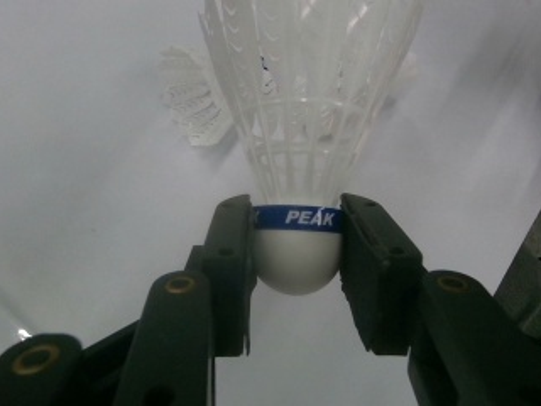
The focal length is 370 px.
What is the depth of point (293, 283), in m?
0.089
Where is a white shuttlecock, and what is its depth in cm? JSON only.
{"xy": [193, 98], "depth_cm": 25.6}
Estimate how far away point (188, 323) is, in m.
0.060
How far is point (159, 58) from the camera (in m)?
0.258
